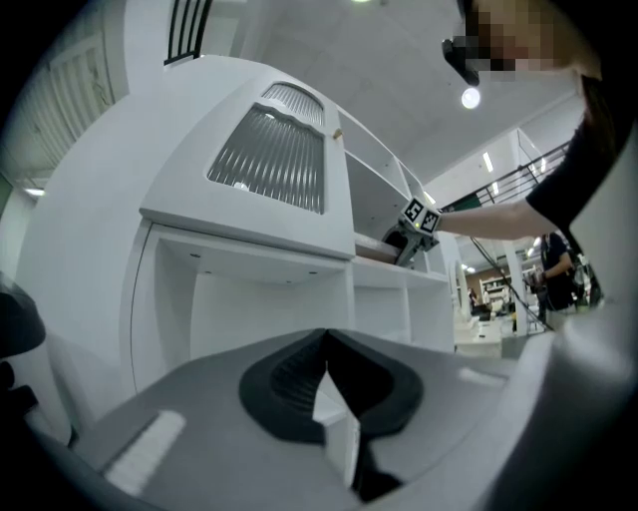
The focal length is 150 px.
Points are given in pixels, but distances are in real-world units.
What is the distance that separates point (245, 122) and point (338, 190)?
0.22 metres

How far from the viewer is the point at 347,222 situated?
0.27 metres

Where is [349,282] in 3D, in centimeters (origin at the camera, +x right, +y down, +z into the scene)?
(4.6, 4.8, 25.0)

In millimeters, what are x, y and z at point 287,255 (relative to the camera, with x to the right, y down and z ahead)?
(-47, 1, 201)

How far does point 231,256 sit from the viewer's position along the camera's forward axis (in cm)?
18.5

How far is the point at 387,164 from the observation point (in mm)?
722

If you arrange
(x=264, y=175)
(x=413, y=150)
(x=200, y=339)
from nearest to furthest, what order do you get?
(x=264, y=175) < (x=200, y=339) < (x=413, y=150)

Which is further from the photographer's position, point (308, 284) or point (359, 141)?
point (359, 141)

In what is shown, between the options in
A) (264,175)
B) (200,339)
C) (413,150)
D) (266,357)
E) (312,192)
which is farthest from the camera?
(413,150)

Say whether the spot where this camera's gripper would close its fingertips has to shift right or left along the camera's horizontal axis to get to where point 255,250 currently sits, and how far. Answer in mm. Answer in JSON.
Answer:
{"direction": "left", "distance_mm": 91}

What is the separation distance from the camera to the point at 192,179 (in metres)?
0.14

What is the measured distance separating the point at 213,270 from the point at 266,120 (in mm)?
330

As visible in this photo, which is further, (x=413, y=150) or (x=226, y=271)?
(x=413, y=150)

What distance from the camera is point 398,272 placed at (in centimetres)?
36.6

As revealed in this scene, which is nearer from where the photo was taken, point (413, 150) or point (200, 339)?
point (200, 339)

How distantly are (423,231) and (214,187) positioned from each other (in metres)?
0.42

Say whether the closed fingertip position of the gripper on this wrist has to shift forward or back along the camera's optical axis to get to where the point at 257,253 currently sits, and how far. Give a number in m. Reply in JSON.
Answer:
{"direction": "forward", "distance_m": 0.071}

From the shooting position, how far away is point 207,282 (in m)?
0.33

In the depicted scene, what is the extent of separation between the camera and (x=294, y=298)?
0.41m

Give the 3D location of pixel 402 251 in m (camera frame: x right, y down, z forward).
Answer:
(0.229, -0.010, 0.401)

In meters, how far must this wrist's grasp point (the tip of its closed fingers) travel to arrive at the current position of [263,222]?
0.14

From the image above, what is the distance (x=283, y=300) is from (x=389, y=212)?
0.59 metres

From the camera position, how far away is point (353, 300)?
244 millimetres

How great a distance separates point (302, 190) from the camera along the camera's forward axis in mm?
236

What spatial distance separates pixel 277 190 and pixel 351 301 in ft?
0.70

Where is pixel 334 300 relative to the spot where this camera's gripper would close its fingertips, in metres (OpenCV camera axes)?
(0.014, 0.031, 0.154)

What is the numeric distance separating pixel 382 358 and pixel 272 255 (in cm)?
16.6
